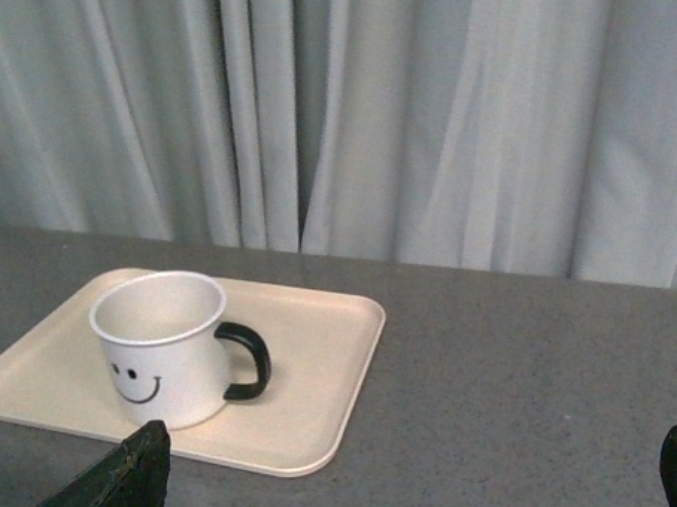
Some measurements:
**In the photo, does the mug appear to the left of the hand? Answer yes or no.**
Yes.

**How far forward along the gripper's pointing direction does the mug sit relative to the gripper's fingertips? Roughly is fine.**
0.25 m in the pointing direction.

